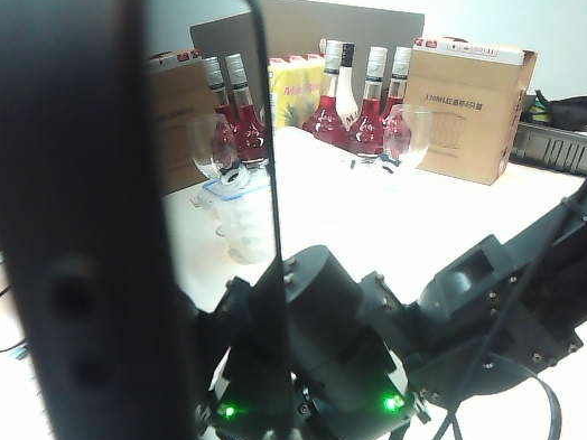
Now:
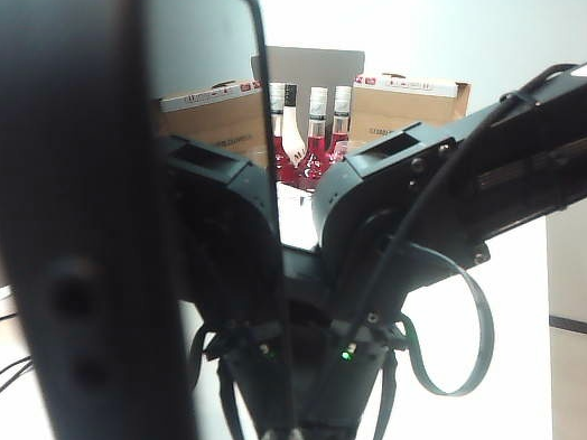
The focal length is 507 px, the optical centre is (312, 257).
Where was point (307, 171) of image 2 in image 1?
[359, 135]
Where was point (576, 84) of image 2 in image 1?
moved
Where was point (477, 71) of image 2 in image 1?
[545, 39]
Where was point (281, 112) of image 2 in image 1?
[337, 72]
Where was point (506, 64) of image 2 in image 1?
[577, 34]
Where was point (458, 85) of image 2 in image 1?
[525, 53]
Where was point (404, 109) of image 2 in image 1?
[465, 75]
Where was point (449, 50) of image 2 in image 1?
[516, 16]
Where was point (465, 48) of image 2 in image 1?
[534, 15]
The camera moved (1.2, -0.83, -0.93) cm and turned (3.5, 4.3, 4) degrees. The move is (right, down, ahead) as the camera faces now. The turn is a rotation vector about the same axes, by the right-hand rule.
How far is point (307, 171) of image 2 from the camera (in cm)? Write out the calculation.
In image 1: (359, 135)
Lens distortion: small
Corrected for the turn = (359, 135) rotated by (-3.5, -4.3, -4) degrees = (313, 166)
Parallax in x = 313 - 307 = 6 px, too small to triangulate
Depth by eye ≈ 97.0 cm
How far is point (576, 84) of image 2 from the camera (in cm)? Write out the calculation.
In image 1: it moved, so can't triangulate
Depth by eye ≈ 19.3 cm
